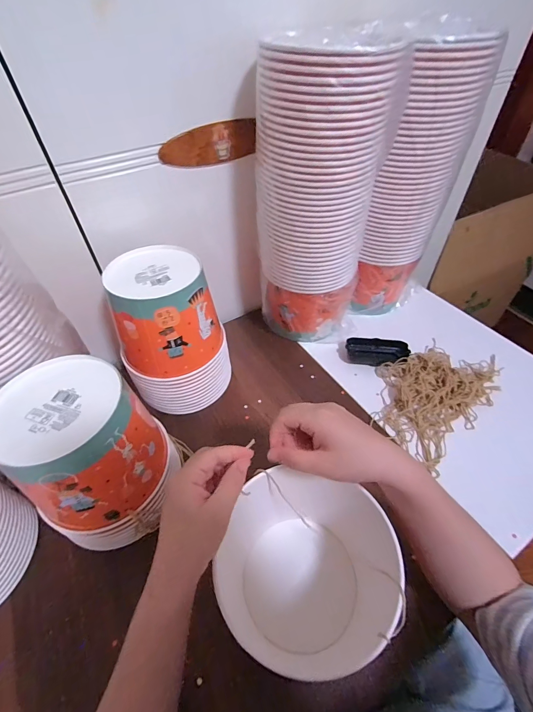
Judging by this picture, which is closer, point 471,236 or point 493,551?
point 493,551

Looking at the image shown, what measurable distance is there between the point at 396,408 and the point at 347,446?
0.983ft

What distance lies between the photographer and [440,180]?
0.507 metres

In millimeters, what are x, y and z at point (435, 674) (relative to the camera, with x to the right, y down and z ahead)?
(219, 410, 431)

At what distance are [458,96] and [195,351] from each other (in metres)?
0.479

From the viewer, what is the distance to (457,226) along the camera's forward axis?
43.67 inches

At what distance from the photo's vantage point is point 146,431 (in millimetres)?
379

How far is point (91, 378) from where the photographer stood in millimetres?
356

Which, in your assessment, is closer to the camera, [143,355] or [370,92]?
[370,92]

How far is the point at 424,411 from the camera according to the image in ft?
1.744

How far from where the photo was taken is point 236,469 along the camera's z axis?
0.293 meters

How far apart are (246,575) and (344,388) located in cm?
31.8

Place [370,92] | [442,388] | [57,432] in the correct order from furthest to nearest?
[442,388] → [370,92] → [57,432]

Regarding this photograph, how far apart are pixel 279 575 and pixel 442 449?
0.296m

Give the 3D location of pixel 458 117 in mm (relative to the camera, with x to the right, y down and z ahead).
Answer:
(256, -318, 447)

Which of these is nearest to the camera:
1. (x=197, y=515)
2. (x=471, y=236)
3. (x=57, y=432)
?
(x=197, y=515)

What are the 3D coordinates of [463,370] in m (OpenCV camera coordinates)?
(0.350, 0.025, 0.592)

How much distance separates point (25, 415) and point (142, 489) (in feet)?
0.469

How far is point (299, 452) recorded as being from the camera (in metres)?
0.290

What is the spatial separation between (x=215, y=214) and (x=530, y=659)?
719mm

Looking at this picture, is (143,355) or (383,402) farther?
(383,402)

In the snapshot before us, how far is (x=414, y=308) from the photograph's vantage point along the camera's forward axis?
0.713m

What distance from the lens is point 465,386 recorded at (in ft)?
1.770
